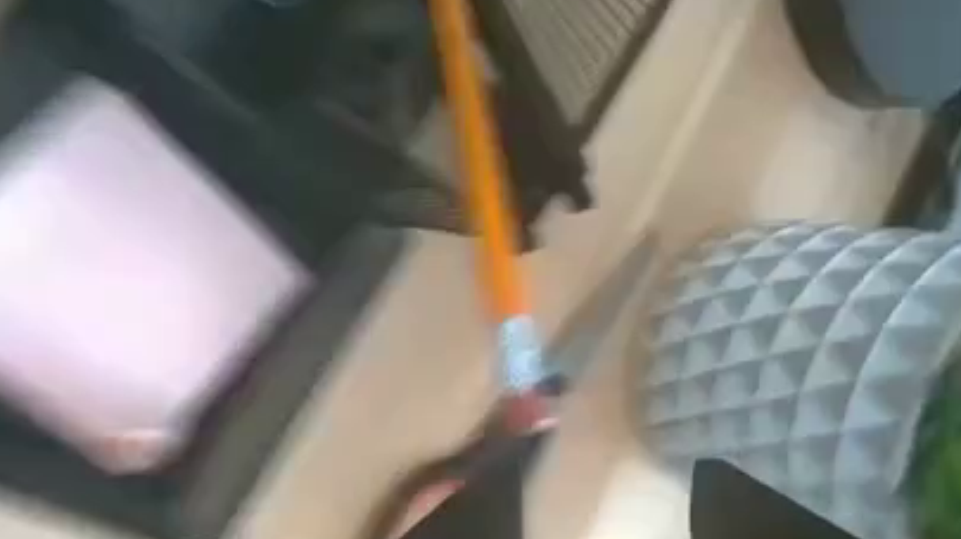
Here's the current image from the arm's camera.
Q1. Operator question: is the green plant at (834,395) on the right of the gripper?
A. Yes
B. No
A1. A.

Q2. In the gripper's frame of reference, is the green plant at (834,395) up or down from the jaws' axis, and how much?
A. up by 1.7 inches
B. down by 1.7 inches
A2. B.

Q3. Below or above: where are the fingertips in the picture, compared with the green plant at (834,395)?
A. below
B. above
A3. A.

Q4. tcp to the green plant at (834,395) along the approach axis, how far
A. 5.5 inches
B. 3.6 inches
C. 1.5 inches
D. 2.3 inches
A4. A.

